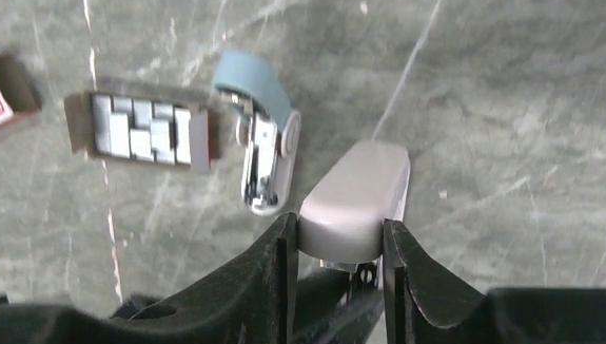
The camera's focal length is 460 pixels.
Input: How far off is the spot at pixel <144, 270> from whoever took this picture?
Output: That's 323 mm.
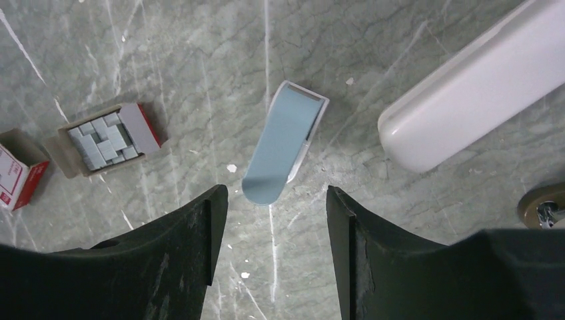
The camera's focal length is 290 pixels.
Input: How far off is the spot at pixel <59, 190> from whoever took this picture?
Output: That's 255 mm.
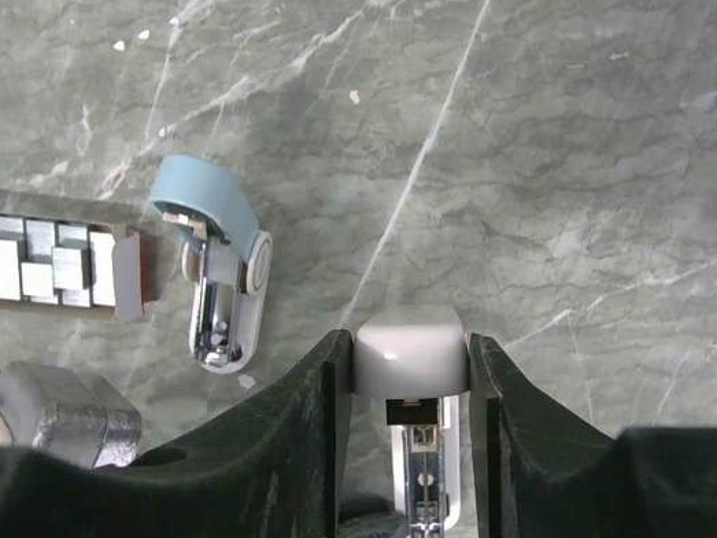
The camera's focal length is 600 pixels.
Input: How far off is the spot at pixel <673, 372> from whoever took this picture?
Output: That's 245 mm.
